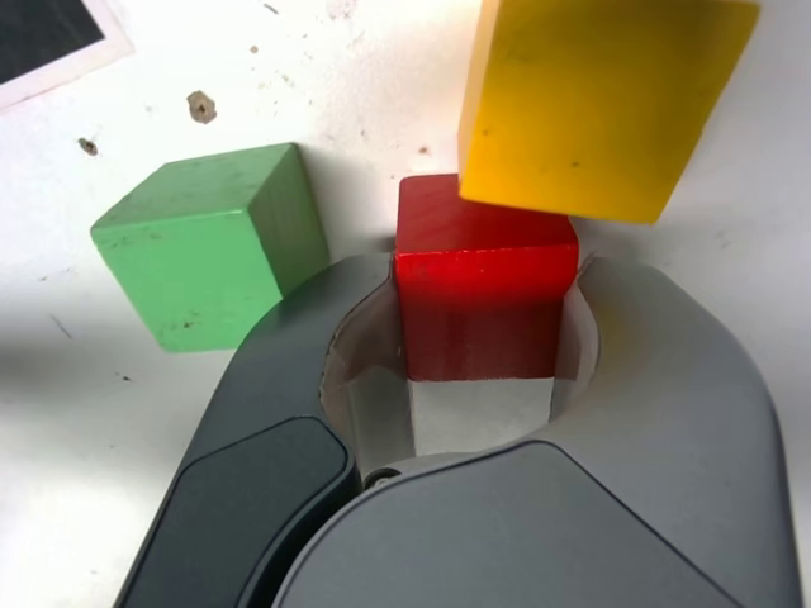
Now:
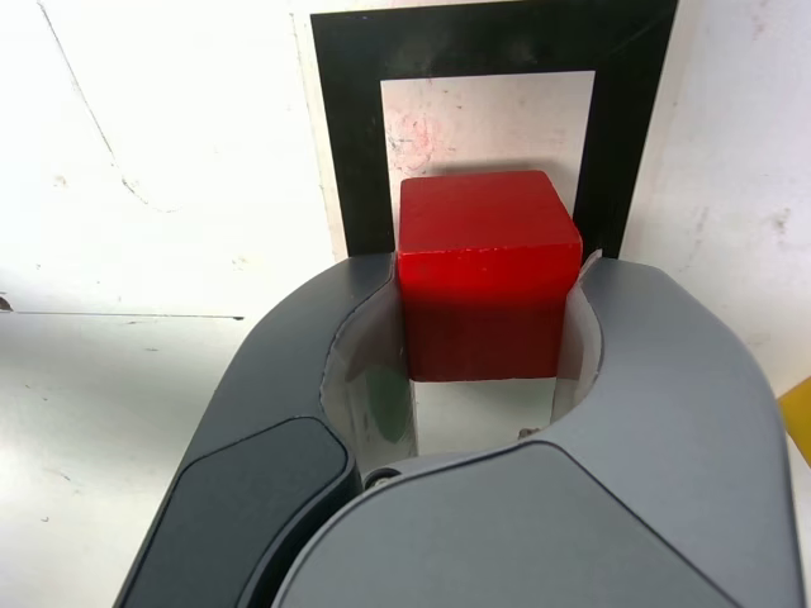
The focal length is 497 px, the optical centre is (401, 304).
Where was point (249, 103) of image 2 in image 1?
out of view
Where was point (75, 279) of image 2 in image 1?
out of view
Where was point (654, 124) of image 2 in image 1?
out of view
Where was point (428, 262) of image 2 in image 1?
moved
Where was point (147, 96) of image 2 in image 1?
out of view
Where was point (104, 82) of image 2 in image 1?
out of view
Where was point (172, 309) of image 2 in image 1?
out of view
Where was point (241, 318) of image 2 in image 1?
out of view
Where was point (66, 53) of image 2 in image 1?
out of view
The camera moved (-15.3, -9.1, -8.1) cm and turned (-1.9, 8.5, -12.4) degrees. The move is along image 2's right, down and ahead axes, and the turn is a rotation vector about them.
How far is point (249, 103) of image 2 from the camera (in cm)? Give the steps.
Match in image 1: out of view, so can't triangulate
Depth ≈ 15.4 cm
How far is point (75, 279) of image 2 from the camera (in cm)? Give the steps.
Match in image 1: out of view, so can't triangulate
Depth ≈ 20.7 cm
